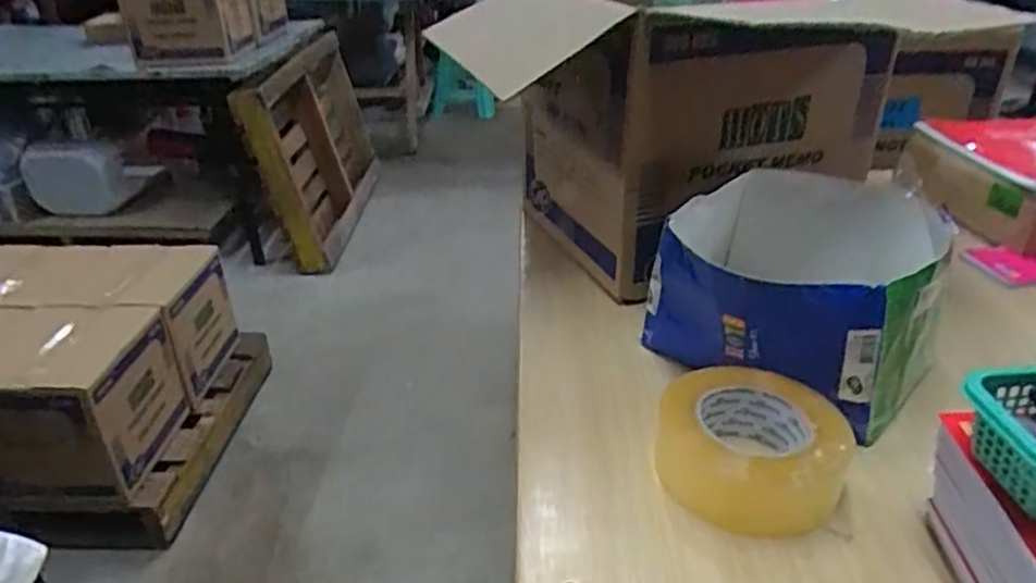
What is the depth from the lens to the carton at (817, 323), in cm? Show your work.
Edge pixels: (662, 229), (931, 349)
Physical size across the line of sight: about 27.0 cm
Size in pixels = sqrt((931 - 662)^2 + (349 - 229)^2) = 295 px
Focal length: about 720 px
Distance from the camera = focal length * physical size / size in pixels = 720 * 27.0 / 295 = 65.9 cm
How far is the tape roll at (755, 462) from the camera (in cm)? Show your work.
Edge pixels: (654, 447), (855, 447)
Physical size across the line of sight: about 14.8 cm
Size in pixels = 855 - 654 = 201 px
Distance from the camera = focal length * physical size / size in pixels = 720 * 14.8 / 201 = 53.0 cm
